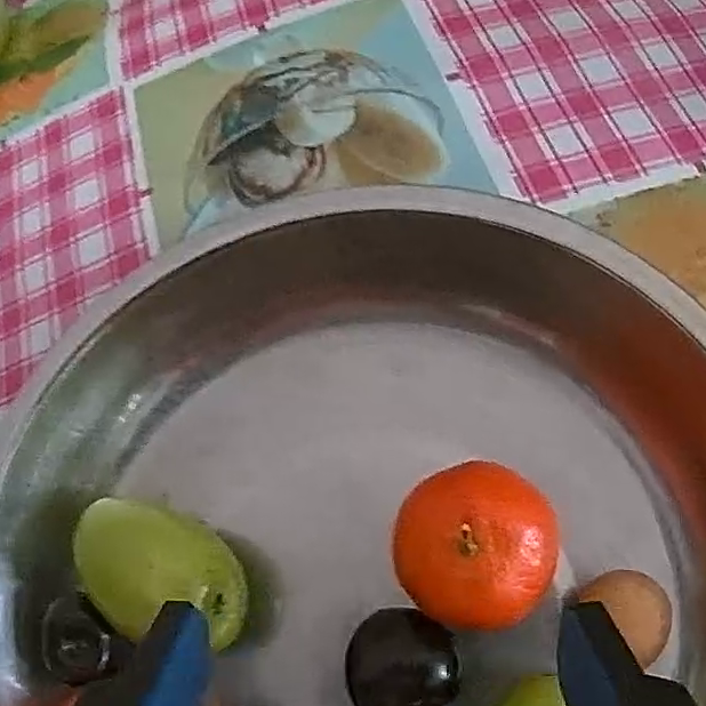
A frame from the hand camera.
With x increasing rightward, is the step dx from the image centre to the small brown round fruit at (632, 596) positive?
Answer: yes
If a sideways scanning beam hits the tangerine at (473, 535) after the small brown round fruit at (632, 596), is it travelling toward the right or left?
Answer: left
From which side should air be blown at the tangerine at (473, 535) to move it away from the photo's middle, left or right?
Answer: left
